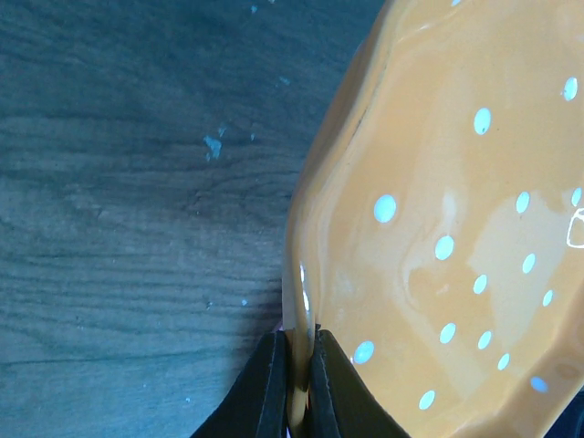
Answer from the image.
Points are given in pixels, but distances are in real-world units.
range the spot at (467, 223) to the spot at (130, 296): 196 millimeters.
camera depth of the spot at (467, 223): 140 millimeters.
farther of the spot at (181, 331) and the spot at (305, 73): The spot at (305, 73).
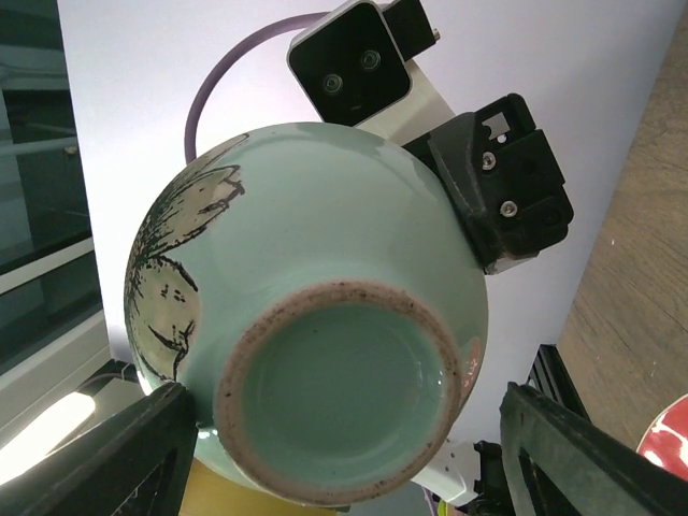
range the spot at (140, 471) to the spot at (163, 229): 55 millimeters.
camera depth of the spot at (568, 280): 708 millimeters.
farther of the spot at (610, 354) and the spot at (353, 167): The spot at (610, 354).
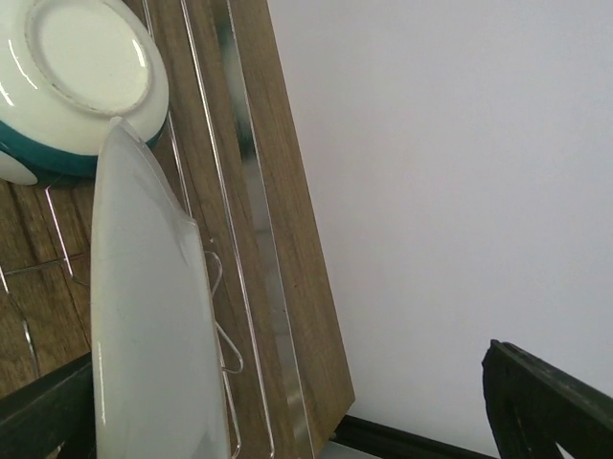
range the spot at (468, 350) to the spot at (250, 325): 245 millimeters.
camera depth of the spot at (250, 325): 373 millimeters.
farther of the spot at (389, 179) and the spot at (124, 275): The spot at (389, 179).
